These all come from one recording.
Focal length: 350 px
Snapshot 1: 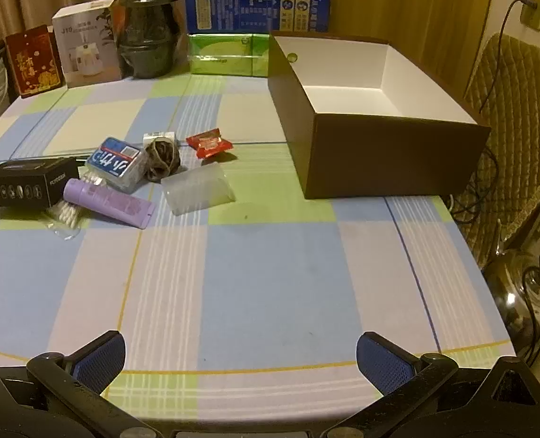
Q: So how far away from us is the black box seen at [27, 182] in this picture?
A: 35.7 centimeters
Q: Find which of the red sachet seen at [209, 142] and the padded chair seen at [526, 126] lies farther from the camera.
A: The padded chair
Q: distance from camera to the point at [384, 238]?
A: 39.7 centimeters
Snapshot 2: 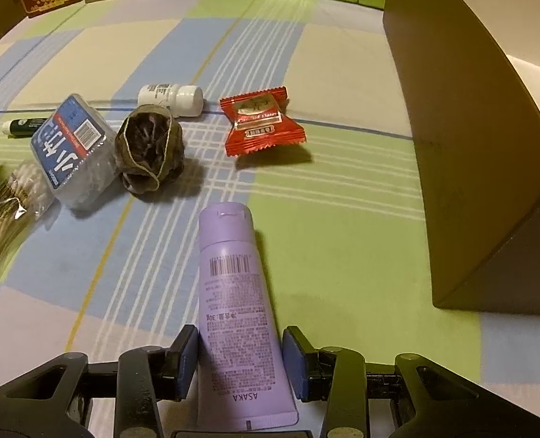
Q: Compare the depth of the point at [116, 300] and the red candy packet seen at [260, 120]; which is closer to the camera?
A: The point at [116, 300]
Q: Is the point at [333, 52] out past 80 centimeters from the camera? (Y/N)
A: N
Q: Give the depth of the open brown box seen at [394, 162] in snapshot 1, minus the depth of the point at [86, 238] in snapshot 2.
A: 20.6 centimeters
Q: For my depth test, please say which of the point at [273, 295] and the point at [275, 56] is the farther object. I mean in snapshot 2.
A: The point at [275, 56]
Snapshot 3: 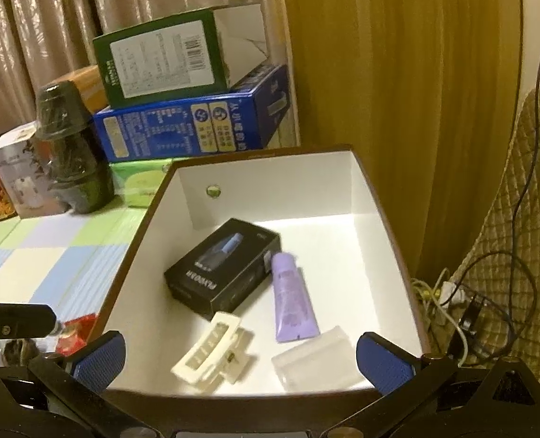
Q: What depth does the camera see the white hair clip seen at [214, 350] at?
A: 32.5 centimeters
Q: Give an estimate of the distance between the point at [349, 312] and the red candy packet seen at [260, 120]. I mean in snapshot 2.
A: 13.2 centimeters
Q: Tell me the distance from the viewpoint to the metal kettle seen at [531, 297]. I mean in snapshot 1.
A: 53.5 centimeters
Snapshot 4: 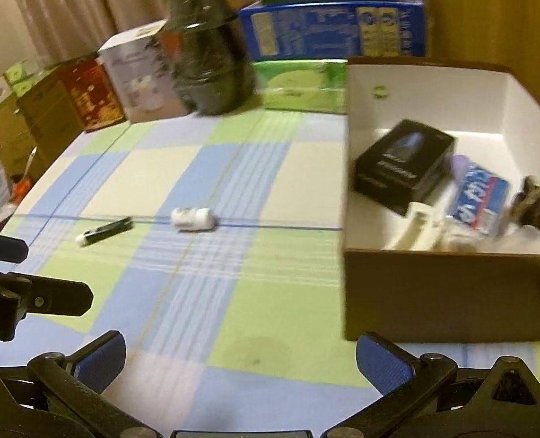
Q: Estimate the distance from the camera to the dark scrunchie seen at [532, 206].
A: 29.6 centimeters
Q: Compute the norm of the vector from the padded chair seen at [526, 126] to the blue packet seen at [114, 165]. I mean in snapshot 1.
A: 87.7 centimeters
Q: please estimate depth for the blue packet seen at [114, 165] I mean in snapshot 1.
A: 42.3 centimeters
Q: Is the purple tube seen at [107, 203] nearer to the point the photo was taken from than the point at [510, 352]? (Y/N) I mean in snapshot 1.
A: N
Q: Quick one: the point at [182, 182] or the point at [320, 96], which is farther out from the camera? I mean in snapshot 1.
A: The point at [320, 96]
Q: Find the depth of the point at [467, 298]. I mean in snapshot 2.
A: 16.2 centimeters
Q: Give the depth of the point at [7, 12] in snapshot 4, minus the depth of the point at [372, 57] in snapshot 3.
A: 74.2 centimeters
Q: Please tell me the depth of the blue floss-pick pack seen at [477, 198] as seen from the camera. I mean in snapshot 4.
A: 32.0 centimeters
